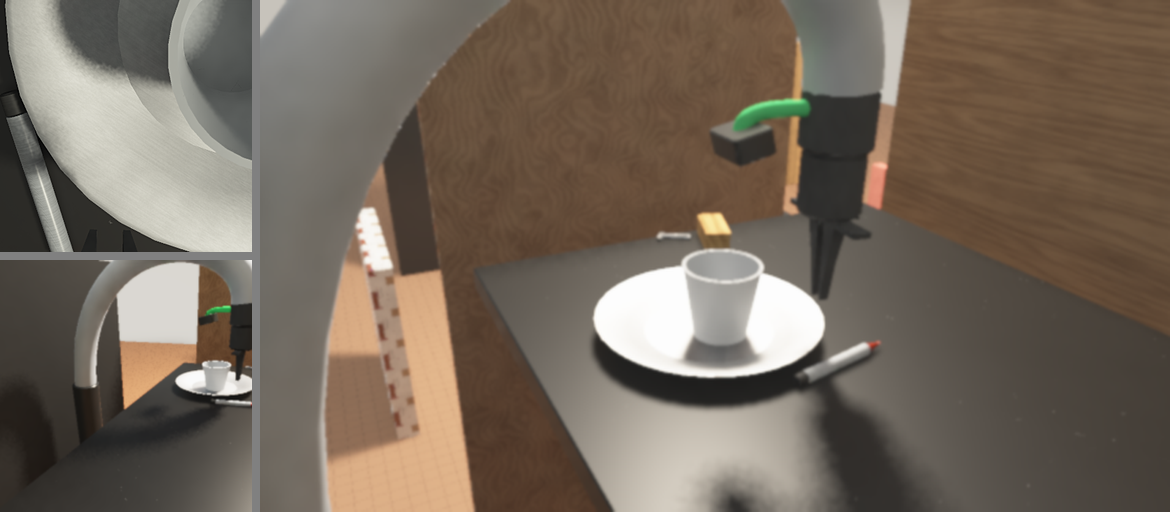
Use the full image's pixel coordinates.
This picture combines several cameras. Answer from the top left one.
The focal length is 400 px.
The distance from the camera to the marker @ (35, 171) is 20.9 centimetres.
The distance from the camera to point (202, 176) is 21.3 centimetres.
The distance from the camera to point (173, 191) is 21.0 centimetres.
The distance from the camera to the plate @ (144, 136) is 20.9 centimetres.
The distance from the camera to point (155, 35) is 19.9 centimetres.
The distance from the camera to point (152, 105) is 20.8 centimetres.
